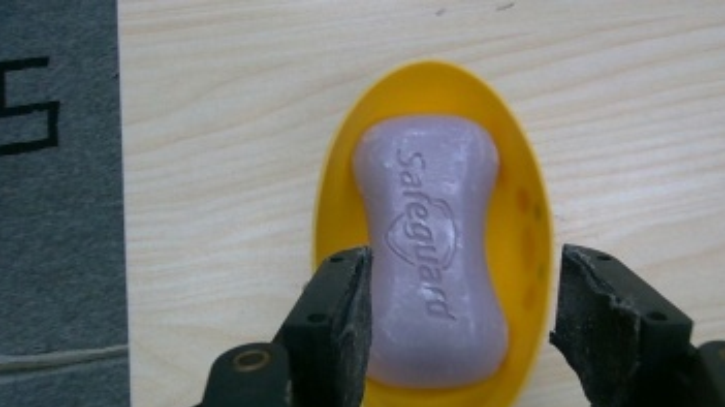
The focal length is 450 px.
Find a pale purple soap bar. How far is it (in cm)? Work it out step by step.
Pixel: (424, 155)
Opposite edges: (422, 115), (438, 388)
Size in the image = sqrt((438 - 422)^2 + (388 - 115)^2) = 273 px
True size ≈ 9.2 cm
Depth = focal length * true size / size in the image = 450 * 9.2 / 273 = 15.2 cm
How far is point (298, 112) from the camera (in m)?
0.209
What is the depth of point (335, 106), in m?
0.211
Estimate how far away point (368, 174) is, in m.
0.155
